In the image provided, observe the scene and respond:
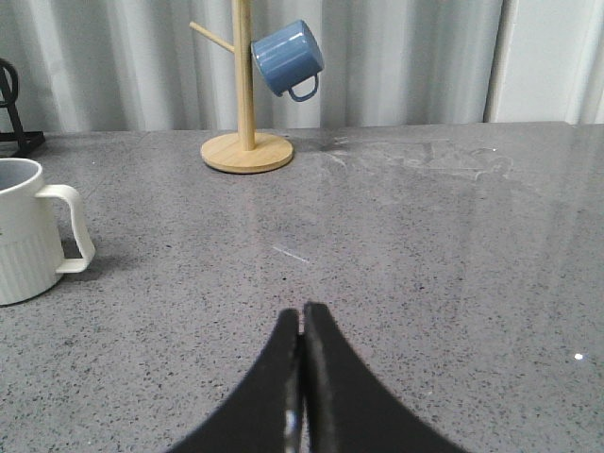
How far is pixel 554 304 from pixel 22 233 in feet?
1.340

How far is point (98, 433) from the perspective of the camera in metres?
0.268

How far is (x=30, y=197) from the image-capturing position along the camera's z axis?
1.152ft

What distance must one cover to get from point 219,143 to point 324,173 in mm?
164

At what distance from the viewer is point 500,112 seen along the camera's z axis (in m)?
0.756

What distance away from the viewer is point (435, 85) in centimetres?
76.7

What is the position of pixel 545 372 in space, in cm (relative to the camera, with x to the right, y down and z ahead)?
(15.9, 10.1, 30.3)

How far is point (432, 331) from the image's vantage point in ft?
1.102

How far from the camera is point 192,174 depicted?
598mm

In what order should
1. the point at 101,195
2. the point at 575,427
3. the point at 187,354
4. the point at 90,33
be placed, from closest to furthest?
the point at 575,427 → the point at 187,354 → the point at 101,195 → the point at 90,33

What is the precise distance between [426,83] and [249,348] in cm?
59.2

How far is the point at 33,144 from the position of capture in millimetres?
674

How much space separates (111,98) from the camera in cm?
75.3

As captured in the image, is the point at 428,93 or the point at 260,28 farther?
the point at 428,93

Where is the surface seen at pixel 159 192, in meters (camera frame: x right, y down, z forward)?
(-0.166, -0.028, 0.551)

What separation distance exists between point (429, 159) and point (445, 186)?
83mm

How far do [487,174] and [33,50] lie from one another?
674mm

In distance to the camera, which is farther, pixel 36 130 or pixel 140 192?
pixel 36 130

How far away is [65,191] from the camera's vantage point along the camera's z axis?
14.27 inches

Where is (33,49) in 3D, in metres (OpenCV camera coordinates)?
(-0.398, -0.249, 0.702)

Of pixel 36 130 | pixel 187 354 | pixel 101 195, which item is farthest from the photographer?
pixel 36 130

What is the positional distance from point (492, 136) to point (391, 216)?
1.035 feet

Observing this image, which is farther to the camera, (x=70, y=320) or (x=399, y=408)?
(x=70, y=320)
